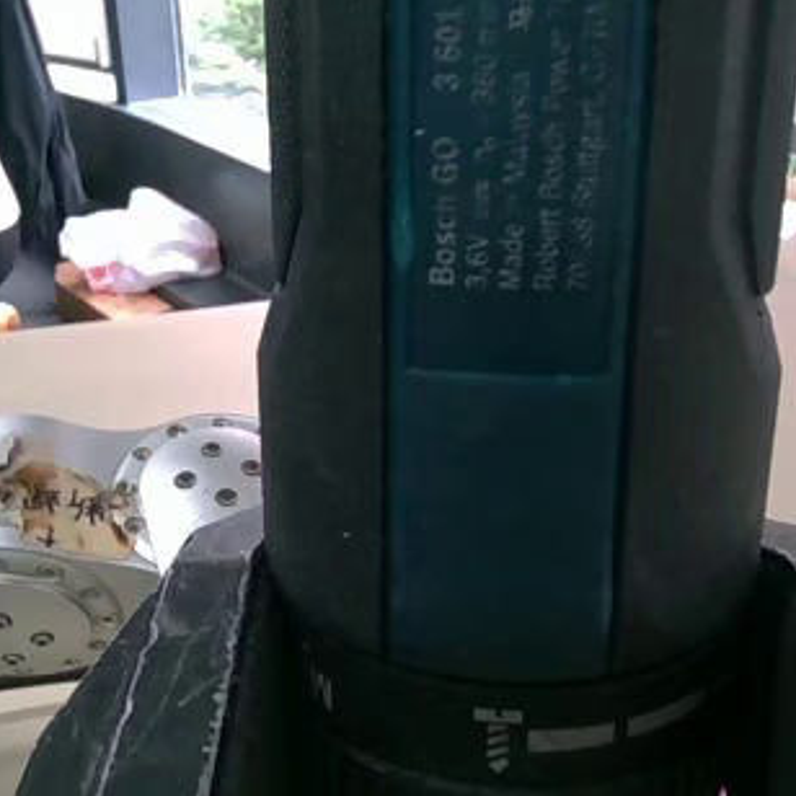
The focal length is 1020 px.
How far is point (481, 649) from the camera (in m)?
0.068
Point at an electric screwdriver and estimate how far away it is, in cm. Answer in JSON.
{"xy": [538, 6], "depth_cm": 5.8}
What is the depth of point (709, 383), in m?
0.065
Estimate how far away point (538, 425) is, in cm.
6.4
